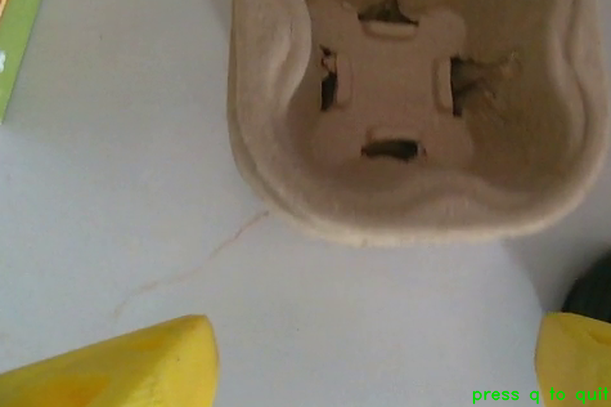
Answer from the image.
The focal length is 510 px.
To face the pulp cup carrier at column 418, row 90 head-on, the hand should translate 1.6 centimeters to the right and 1.4 centimeters up.
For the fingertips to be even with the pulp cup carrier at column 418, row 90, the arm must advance 10.1 centimeters.
